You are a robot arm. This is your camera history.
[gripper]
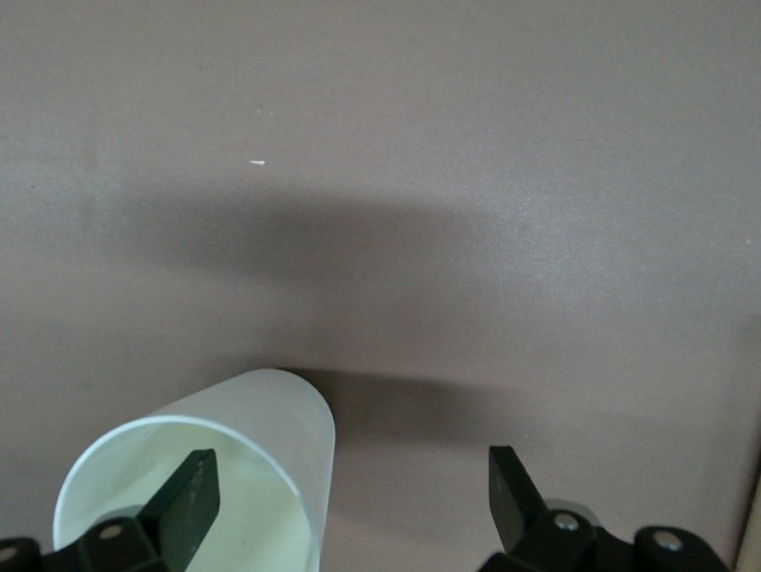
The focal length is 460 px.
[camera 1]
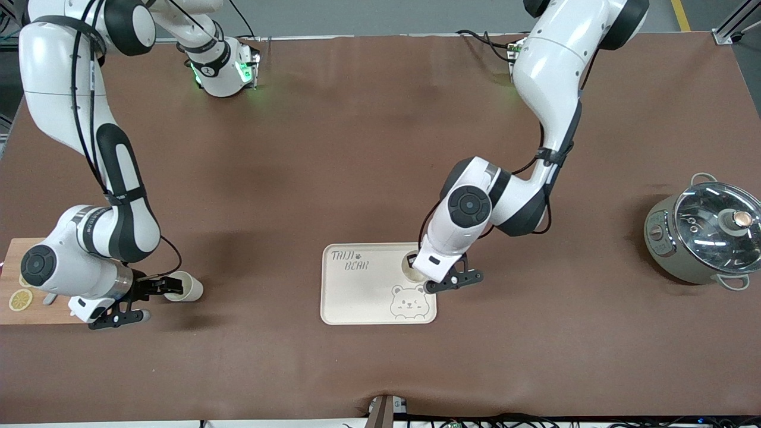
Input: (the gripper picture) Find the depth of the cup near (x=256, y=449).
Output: I'd say 12.1 cm.
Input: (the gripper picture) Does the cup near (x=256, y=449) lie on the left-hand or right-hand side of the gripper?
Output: For the cup near (x=256, y=449), it's left.
